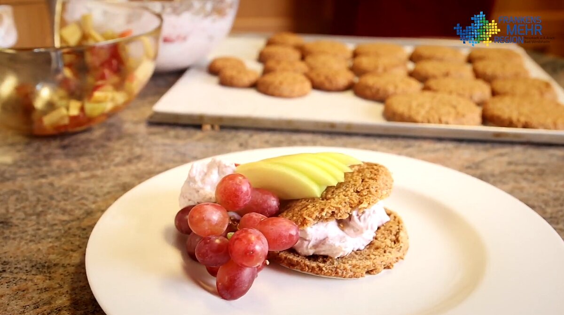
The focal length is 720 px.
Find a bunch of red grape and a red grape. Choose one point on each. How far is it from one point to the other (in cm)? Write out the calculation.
Bunch of red grape: pixel (233, 239), depth ≈ 38.1 cm
Red grape: pixel (234, 280), depth ≈ 38.1 cm
Difference in the image plane ≈ 2.2 cm
Depth difference = 38.1 - 38.1 = 0.0 cm
Distance = √(difference in the image plane² + depth difference²) = √(2.2² + 0.0²) = 2.2 cm
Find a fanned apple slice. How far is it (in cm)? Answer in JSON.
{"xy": [280, 180], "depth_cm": 42.9}
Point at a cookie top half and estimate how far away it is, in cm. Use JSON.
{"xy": [342, 196], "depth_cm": 42.2}
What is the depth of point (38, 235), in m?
0.465
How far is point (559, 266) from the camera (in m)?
0.404
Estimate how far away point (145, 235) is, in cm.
43.2
